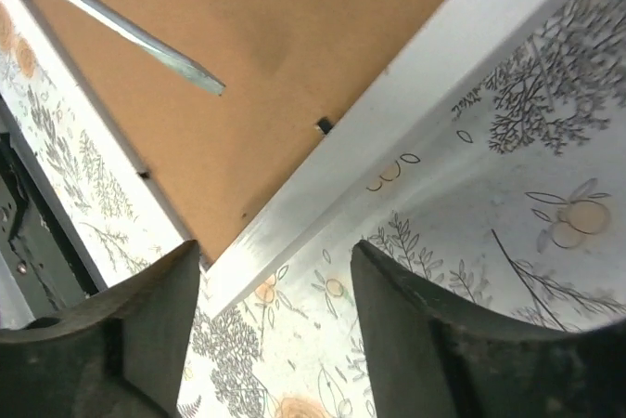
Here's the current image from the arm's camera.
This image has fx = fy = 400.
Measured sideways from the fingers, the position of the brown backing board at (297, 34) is 7 mm to the right.
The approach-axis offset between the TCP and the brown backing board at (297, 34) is 45 mm.
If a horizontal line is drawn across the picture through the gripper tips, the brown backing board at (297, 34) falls above it.
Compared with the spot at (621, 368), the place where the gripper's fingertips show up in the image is higher.
